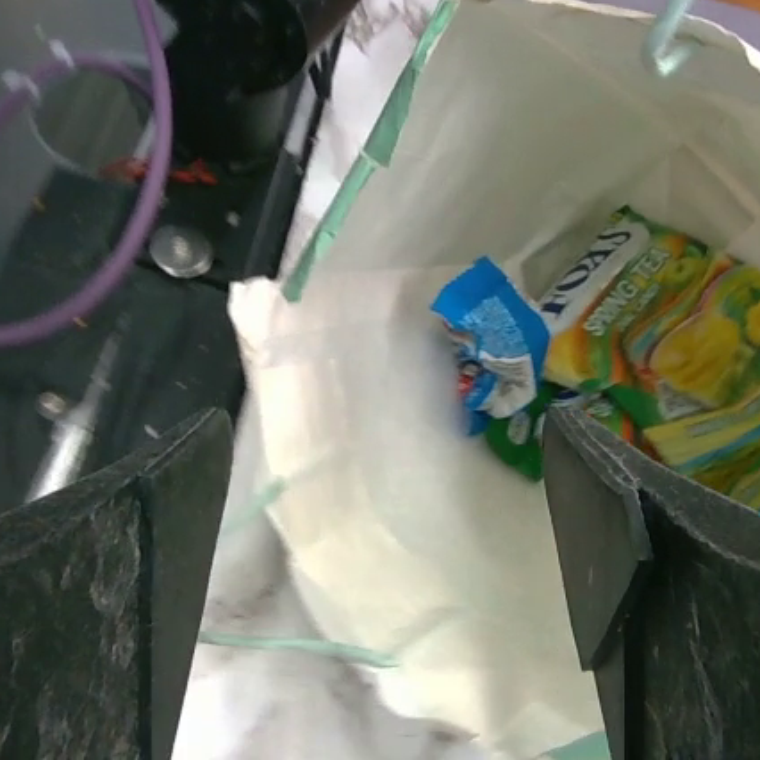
Starting your eye at the yellow-green packet located at (702, 352) in the image and moving it to the blue packet located at (491, 341), does your gaze move left or right?
Options: left | right
-> left
Starting above the yellow-green packet located at (702, 352), does the gripper need to move right in the image to reach the blue packet located at (491, 341)?
Options: no | yes
-> no
